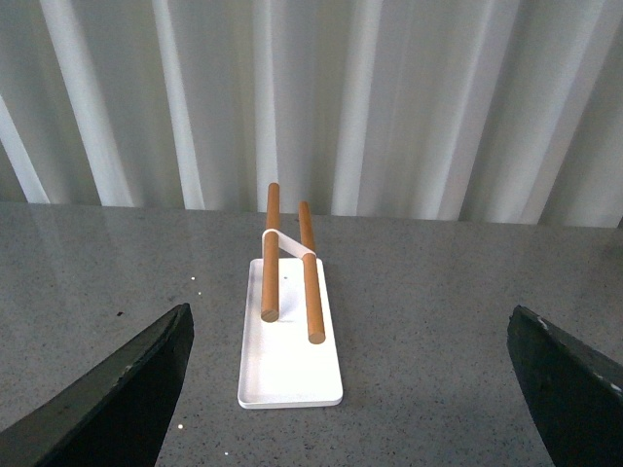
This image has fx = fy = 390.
Is the gripper to the left of the white tray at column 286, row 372 in the image? (Y/N) N.
Say whether I should move up or down, in my camera's view, to point at the white tray. Down.
Determine the axial distance between the fingertips and the white tray. Approximately 212 mm.
